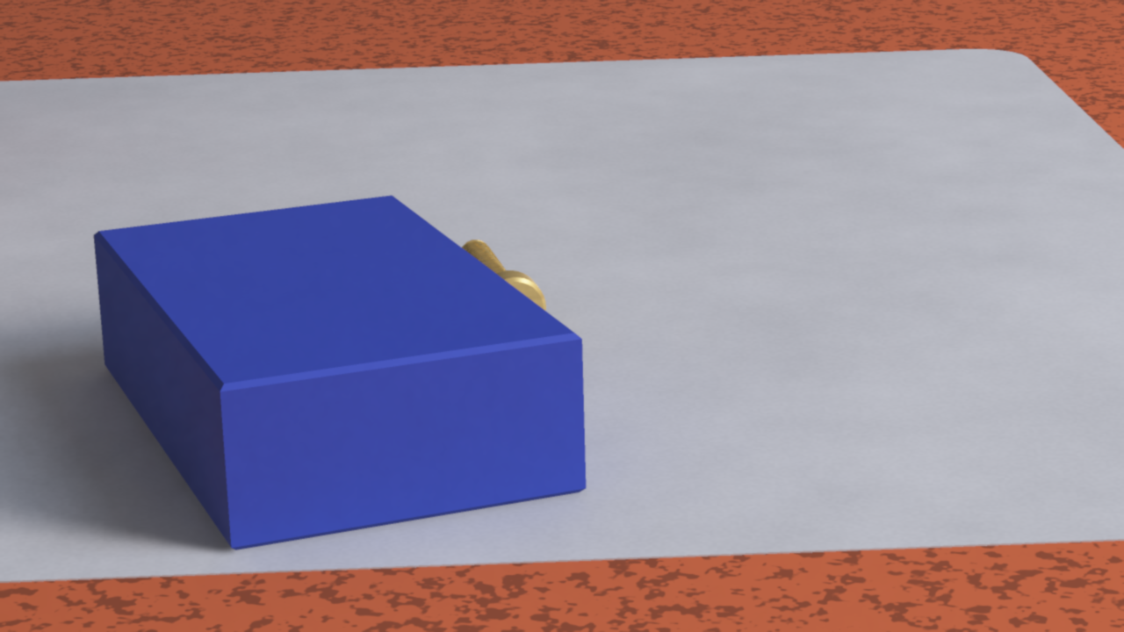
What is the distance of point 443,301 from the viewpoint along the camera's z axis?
0.370 meters

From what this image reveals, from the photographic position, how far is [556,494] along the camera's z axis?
0.360m

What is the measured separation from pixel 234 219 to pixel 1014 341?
0.436ft

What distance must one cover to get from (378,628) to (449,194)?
0.218 metres

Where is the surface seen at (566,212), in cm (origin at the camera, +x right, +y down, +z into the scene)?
(0.1, -2.1, 51.0)

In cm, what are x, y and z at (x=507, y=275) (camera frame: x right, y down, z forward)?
(-0.9, -0.7, 42.8)

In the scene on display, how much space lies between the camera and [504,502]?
357 millimetres

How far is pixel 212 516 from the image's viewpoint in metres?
0.352

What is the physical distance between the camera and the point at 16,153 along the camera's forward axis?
0.574m

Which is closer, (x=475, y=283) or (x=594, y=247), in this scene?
(x=475, y=283)

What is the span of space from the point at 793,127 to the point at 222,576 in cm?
27.1

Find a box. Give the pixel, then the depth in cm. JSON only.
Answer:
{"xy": [338, 369], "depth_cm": 34.2}

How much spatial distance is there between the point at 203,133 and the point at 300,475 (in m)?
0.256

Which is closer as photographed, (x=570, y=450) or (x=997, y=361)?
(x=570, y=450)

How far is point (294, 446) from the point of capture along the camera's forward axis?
34.2cm

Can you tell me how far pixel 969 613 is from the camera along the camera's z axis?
0.319 metres

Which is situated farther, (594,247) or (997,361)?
(594,247)

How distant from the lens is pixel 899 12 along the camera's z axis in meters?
0.709
